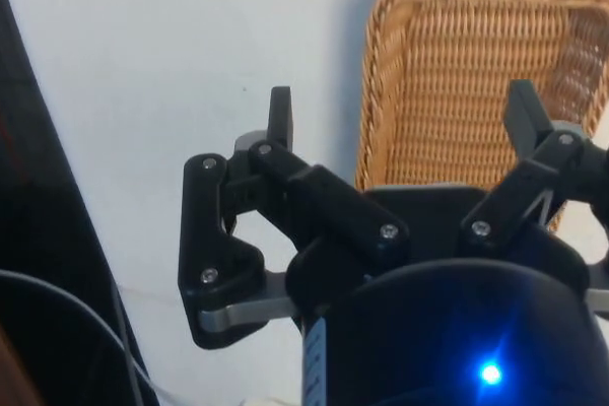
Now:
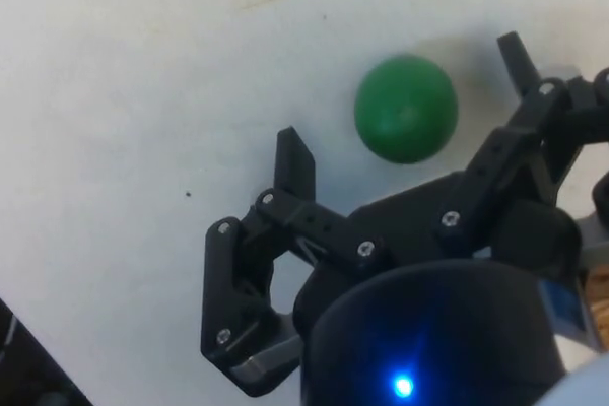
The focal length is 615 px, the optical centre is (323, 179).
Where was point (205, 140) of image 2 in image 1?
out of view
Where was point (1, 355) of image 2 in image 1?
out of view
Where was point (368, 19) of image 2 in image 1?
out of view
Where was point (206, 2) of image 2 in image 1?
out of view
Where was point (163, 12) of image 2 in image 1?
out of view
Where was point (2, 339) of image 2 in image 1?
out of view
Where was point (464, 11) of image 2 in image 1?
out of view
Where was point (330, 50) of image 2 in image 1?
out of view
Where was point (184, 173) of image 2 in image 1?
out of view
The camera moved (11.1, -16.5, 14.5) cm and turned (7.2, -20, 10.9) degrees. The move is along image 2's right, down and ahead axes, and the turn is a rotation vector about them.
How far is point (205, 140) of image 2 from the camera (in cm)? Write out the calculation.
In image 1: out of view, so can't triangulate
Estimated depth ≈ 30.4 cm
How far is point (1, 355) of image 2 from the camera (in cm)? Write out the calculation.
In image 1: out of view, so can't triangulate
Estimated depth ≈ 161.3 cm
